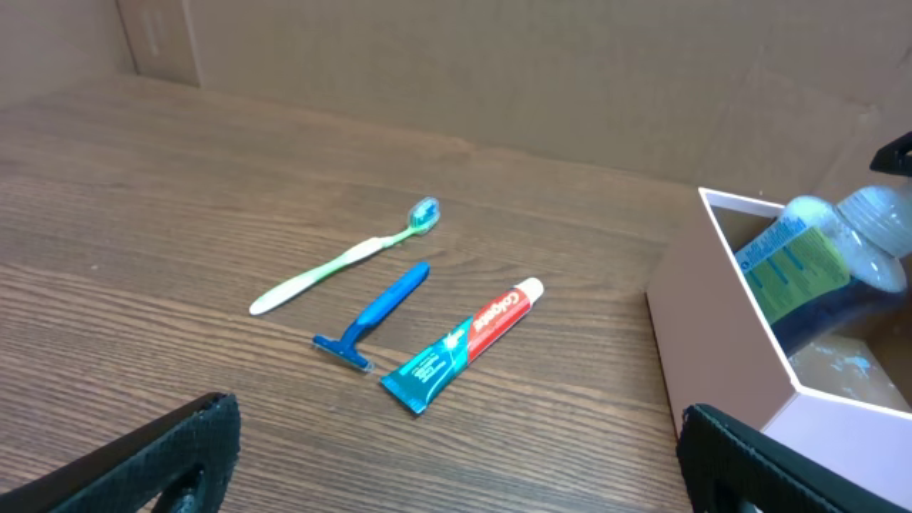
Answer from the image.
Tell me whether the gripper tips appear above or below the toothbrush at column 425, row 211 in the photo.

In the photo, the gripper tips are below the toothbrush at column 425, row 211.

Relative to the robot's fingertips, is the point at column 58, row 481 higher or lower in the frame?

The point at column 58, row 481 is lower in the frame.

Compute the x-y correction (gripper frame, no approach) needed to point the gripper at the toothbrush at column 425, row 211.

Shift 29 mm to the left and 74 mm down.

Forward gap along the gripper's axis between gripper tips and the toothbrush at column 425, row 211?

The toothbrush at column 425, row 211: 322 mm.

